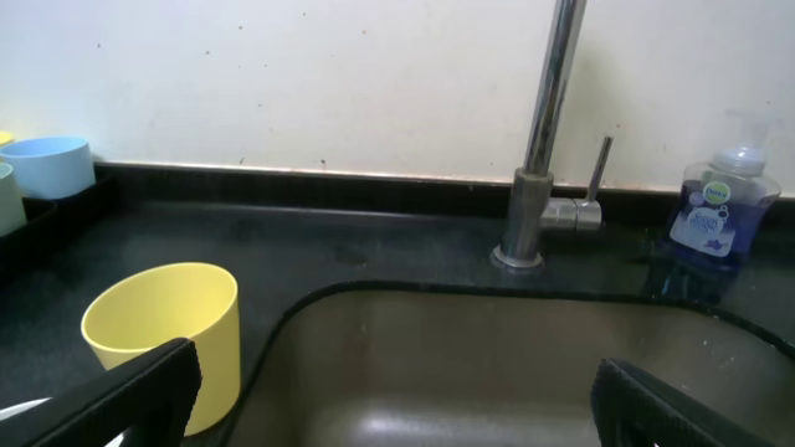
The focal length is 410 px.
The soap bottle: how far in front of the fingers, along the direction the hand points? Reply in plain English. In the gripper's forward direction, the gap from the tips to the soap bottle measures 28.8 centimeters.
What side-to-side motion aligns the claw with the soap bottle? Reply in plain English. The off-center distance of the soap bottle from the gripper centerline is 29.7 centimeters right.
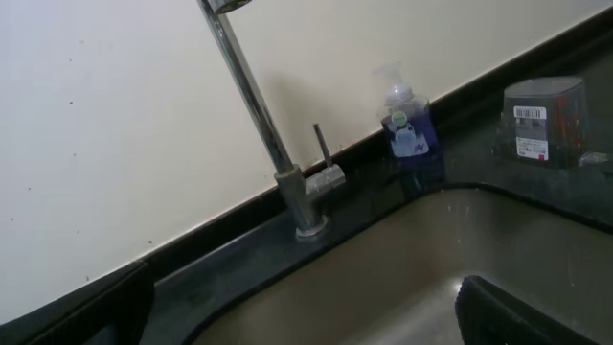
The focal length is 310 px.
The faucet: how far in front of the fingers, along the direction the hand points? Reply in plain English. In the gripper's forward direction, the gap from the tips to the faucet measures 25.7 centimeters.
What side-to-side motion aligns the claw with the faucet? Reply in plain English. The off-center distance of the faucet from the gripper centerline is 2.4 centimeters left.
